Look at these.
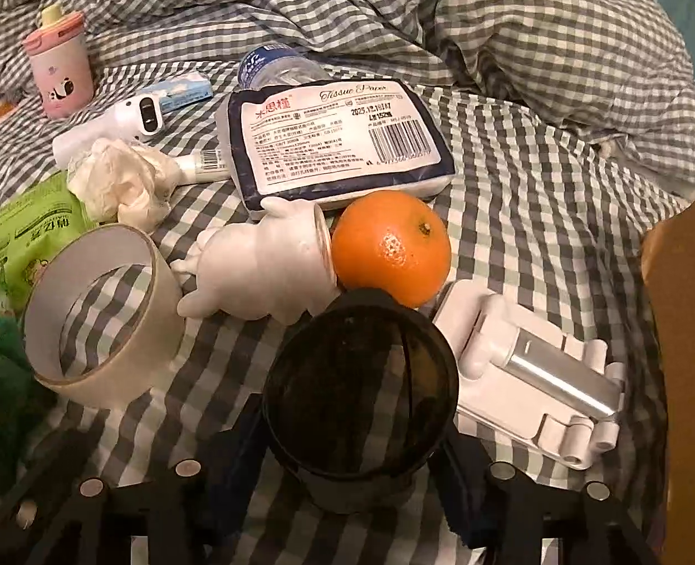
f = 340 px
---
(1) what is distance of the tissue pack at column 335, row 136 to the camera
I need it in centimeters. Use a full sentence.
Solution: From the lens, the tissue pack at column 335, row 136 is about 17.7 centimeters away.
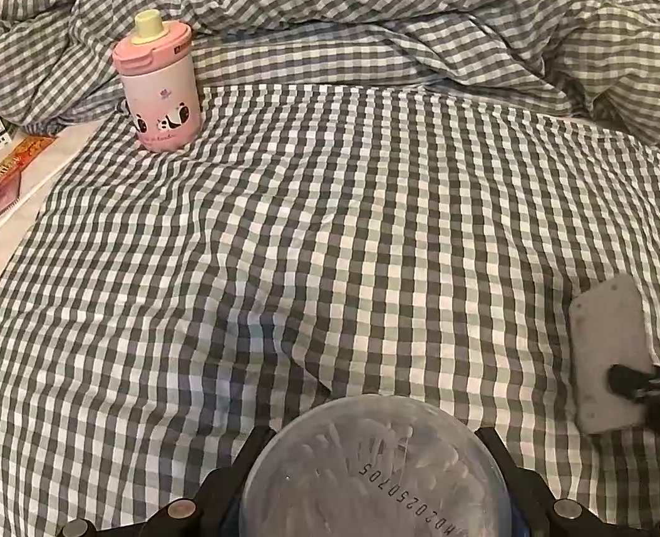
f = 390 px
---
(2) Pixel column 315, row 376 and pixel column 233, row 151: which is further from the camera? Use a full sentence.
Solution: In terms of distance to the camera, between pixel column 315, row 376 and pixel column 233, row 151 the larger belongs to pixel column 233, row 151.
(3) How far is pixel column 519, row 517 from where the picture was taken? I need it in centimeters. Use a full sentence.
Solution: Judging by eye, pixel column 519, row 517 is 6.4 centimeters from the camera.
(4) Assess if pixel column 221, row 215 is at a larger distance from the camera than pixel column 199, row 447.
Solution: yes
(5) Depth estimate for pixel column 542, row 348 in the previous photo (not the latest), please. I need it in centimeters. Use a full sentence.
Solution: The camera is separated from pixel column 542, row 348 in the previous photo (not the latest) by 13.6 centimeters.
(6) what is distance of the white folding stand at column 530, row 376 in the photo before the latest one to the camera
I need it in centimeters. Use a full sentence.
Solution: The range from the camera to the white folding stand at column 530, row 376 in the photo before the latest one is 13.1 centimeters.
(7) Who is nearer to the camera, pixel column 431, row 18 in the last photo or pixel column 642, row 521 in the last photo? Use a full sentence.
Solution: Pixel column 431, row 18 in the last photo and pixel column 642, row 521 in the last photo differ in depth, and the closer of them is pixel column 642, row 521 in the last photo.
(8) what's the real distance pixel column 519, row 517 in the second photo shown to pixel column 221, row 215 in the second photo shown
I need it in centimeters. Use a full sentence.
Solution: From pixel column 519, row 517 in the second photo shown to pixel column 221, row 215 in the second photo shown it is 29.0 centimeters.
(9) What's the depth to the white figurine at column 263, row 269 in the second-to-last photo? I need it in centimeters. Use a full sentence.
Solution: The white figurine at column 263, row 269 in the second-to-last photo appears at a camera distance of 13.4 centimeters.
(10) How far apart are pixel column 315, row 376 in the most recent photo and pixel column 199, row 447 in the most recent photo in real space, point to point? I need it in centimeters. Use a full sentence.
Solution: In the real scene, pixel column 315, row 376 in the most recent photo and pixel column 199, row 447 in the most recent photo are separated by 8.6 centimeters, point to point.
